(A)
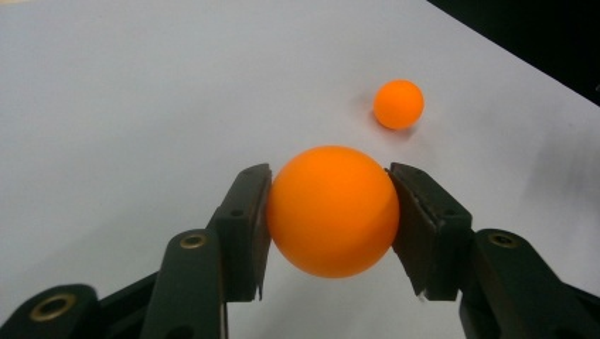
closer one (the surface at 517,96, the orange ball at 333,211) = orange ball at 333,211
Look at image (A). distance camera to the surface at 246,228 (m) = 0.07
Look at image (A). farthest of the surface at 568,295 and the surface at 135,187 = surface at 135,187
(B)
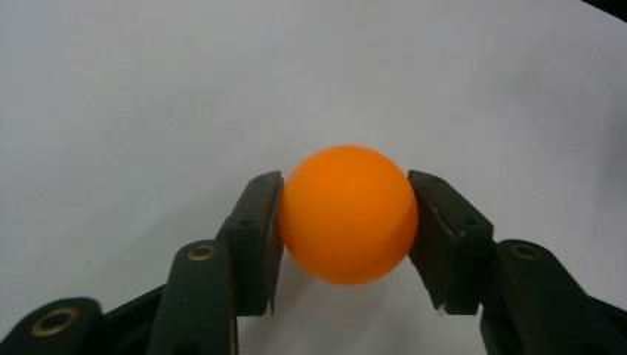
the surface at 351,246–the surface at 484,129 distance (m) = 0.16
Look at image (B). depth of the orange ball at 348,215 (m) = 0.07
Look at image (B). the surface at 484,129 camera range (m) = 0.19
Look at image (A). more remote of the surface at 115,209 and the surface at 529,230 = surface at 529,230
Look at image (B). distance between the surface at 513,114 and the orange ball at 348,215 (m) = 0.19
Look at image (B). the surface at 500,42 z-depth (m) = 0.25
